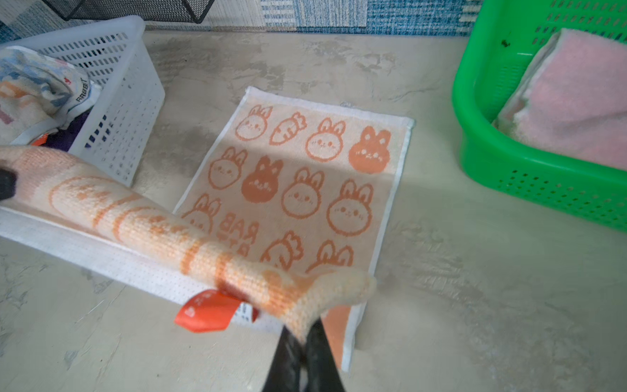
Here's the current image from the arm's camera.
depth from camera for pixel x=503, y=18 approximately 28.7 centimetres
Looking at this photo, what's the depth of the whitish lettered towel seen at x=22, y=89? approximately 35.1 centimetres
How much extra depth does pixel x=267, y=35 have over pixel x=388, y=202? approximately 16.3 centimetres
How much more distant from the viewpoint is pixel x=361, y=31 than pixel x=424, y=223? approximately 16.6 centimetres
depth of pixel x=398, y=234 approximately 25.8 centimetres
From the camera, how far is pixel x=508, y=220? approximately 24.8 centimetres
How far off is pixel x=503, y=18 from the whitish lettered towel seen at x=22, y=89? approximately 68.6 centimetres
